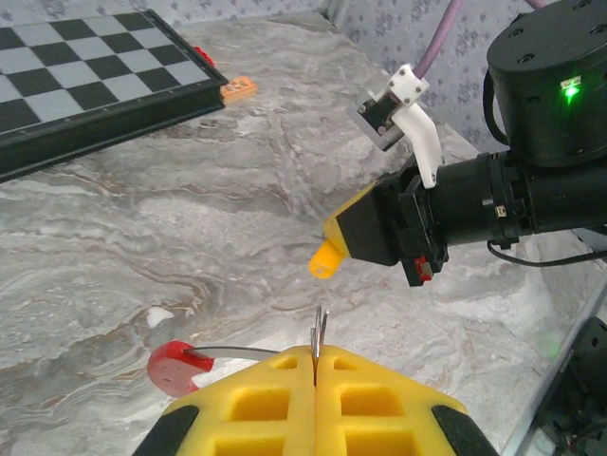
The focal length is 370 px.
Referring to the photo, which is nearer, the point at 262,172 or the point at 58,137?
the point at 58,137

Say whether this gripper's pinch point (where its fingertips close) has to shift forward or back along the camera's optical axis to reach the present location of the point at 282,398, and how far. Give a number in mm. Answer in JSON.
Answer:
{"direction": "back", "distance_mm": 22}

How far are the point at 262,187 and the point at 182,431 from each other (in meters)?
0.406

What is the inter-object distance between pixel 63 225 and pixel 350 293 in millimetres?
293

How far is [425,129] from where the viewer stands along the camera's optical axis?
0.782ft

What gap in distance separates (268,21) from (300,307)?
1.887ft

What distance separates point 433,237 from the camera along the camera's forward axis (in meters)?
0.247

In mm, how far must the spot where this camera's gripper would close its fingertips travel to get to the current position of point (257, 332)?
268

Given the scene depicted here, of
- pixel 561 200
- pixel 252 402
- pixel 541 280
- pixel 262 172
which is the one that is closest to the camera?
pixel 252 402

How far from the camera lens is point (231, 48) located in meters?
0.609

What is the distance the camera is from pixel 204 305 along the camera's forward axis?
0.348m

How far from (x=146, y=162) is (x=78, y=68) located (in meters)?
0.132

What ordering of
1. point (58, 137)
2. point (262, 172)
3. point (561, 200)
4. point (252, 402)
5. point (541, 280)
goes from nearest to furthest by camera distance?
point (252, 402) < point (561, 200) < point (58, 137) < point (262, 172) < point (541, 280)

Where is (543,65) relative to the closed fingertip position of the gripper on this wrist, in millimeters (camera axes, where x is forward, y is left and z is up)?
(66, -101, 106)

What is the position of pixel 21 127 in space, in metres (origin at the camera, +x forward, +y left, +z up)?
(0.351, 0.274, 0.096)

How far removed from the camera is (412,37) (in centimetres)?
74.6

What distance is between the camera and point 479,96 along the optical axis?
0.697 meters

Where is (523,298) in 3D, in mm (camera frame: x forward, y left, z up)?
(477, -278, -91)

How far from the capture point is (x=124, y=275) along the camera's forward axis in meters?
0.342

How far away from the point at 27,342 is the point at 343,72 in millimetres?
604

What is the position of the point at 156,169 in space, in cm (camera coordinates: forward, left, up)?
(42.2, 17.3, 6.7)

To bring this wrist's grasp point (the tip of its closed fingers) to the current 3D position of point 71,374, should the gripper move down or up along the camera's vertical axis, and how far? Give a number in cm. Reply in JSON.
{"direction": "down", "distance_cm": 7.8}

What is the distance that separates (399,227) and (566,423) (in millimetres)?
311

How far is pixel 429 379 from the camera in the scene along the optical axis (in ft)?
1.223

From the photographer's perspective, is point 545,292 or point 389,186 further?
point 545,292

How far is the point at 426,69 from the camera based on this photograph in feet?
0.705
